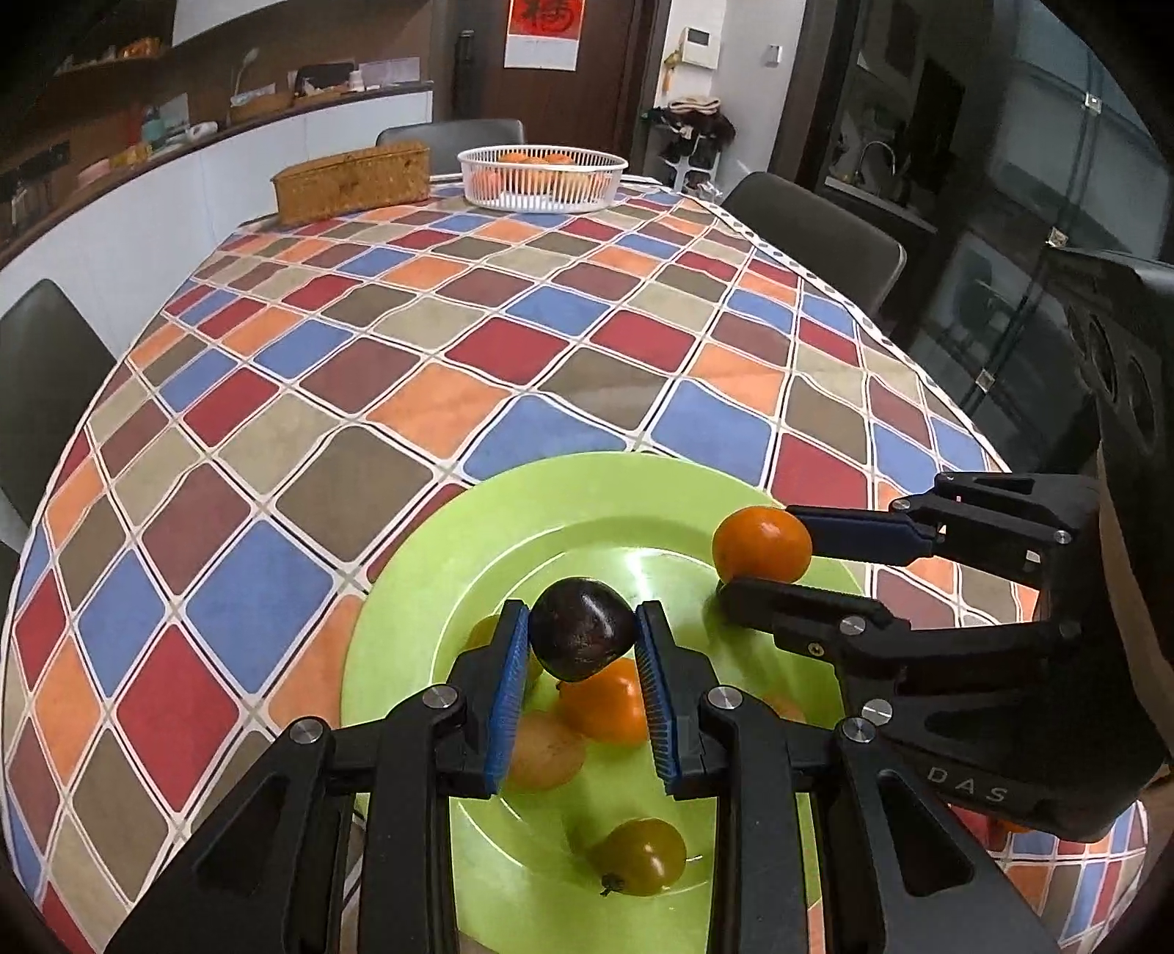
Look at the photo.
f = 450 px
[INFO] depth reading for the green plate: 204 millimetres
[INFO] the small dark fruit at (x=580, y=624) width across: 27 millimetres
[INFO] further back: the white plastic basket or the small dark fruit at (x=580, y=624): the white plastic basket
